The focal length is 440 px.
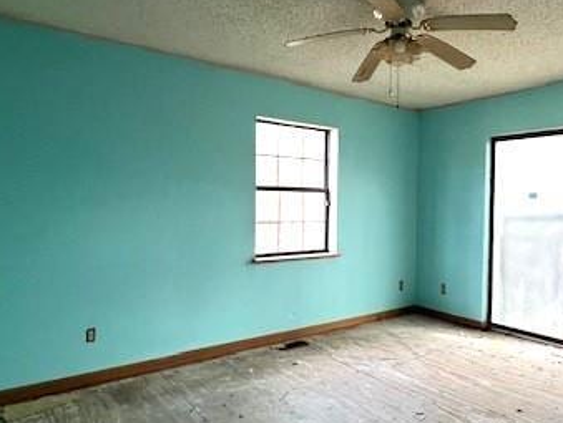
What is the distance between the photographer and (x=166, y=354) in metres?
3.77

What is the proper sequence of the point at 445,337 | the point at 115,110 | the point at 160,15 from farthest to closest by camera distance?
the point at 445,337, the point at 115,110, the point at 160,15

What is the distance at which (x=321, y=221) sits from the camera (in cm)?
472

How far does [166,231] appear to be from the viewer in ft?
12.4

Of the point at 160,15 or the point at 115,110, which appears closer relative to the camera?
the point at 160,15

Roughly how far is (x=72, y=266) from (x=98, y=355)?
0.69 meters

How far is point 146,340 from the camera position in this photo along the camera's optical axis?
369 centimetres

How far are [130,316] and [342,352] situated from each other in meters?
1.79

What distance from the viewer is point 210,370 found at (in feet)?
12.1

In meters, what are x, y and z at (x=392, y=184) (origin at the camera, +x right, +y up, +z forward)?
(1.34, 0.31, 5.10)

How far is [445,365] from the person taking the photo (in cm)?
351

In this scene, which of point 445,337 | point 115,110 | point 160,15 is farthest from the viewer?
point 445,337

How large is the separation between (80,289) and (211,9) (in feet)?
7.03

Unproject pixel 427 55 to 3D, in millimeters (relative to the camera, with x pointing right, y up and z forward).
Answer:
(1158, 1223, 3332)

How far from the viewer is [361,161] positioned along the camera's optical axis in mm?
4843

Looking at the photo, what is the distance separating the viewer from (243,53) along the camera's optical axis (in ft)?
11.9

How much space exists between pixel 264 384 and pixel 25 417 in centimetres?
147

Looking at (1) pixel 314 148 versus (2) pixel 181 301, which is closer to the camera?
(2) pixel 181 301

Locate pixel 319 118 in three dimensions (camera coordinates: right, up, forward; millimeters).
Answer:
(424, 949, 4534)

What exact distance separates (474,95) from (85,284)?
3.97 meters

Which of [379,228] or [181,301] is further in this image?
[379,228]

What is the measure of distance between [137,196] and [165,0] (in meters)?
1.49

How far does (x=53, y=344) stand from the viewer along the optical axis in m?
3.37
